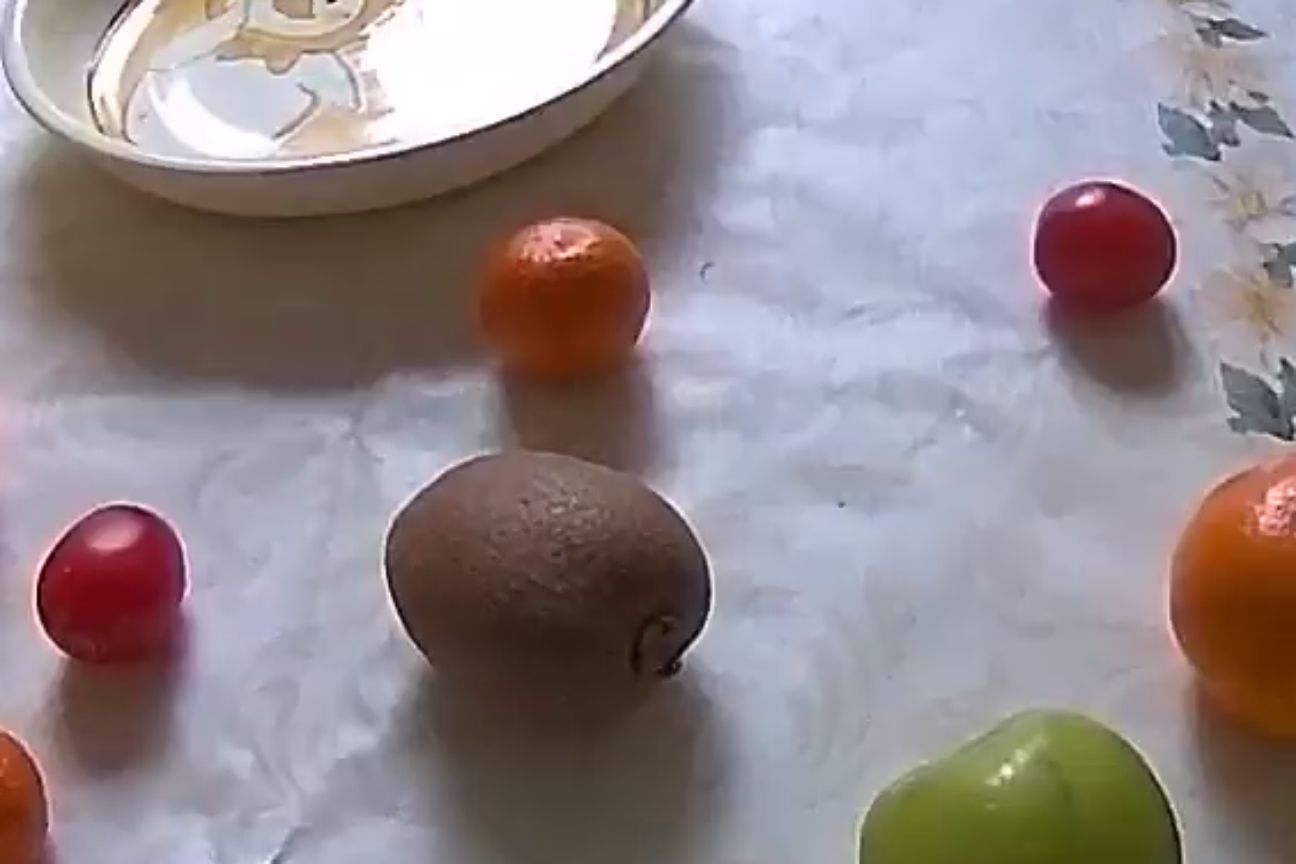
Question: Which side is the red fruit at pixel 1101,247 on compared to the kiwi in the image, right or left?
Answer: Right.

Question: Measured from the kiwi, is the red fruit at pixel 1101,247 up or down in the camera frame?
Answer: Up.

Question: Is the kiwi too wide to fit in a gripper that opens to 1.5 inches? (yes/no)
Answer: Yes.

